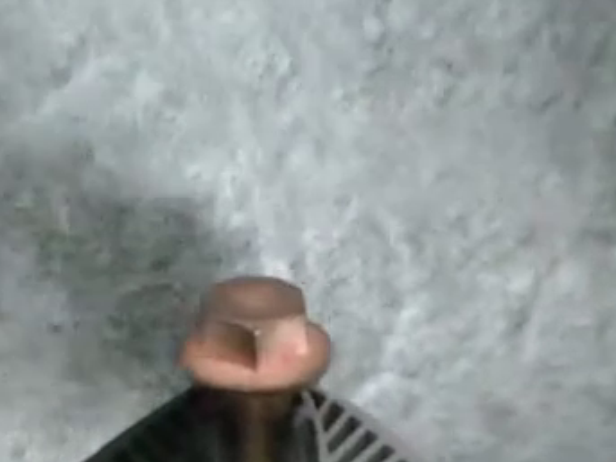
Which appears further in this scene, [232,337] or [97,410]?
[97,410]

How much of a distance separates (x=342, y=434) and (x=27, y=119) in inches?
2.55

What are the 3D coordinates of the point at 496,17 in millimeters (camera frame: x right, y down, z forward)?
(27, -30, 119)

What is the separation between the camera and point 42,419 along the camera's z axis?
13.2cm

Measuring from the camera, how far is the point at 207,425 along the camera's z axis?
111 millimetres

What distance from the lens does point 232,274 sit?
0.415 ft

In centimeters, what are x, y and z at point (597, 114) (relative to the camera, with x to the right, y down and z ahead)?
(4.2, -1.7, 12.2)

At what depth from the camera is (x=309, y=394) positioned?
0.381ft

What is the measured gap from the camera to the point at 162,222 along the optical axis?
0.12 meters

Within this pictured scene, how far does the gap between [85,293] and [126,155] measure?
2.3 cm

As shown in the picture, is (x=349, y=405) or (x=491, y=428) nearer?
(x=349, y=405)

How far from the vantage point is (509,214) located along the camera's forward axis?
0.13 metres

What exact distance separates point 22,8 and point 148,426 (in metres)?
0.06

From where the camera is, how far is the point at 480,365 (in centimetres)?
13.1

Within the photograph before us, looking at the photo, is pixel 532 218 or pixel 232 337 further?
pixel 532 218

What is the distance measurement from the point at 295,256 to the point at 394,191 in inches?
0.71

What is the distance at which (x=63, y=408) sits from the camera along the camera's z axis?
0.432 ft

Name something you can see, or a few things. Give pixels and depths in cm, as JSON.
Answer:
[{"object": "copper bolt", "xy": [257, 335], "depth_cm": 10.4}]
